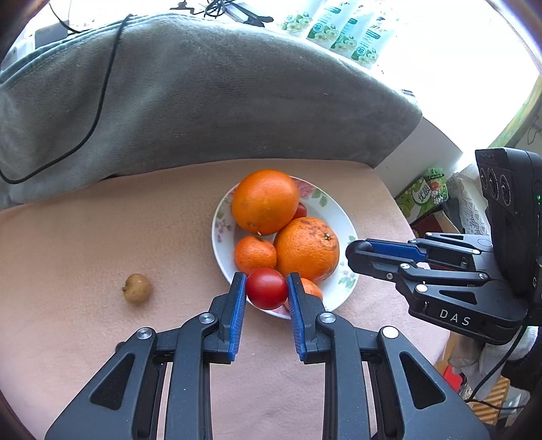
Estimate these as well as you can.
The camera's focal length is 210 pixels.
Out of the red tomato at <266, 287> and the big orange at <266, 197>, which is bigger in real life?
The big orange

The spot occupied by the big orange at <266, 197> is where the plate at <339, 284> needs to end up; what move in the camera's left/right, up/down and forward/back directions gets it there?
8.1 centimeters left, 9.1 centimeters up, 3.4 centimeters back

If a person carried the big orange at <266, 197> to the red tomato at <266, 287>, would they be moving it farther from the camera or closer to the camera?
Closer

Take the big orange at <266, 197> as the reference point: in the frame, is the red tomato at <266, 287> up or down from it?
Down

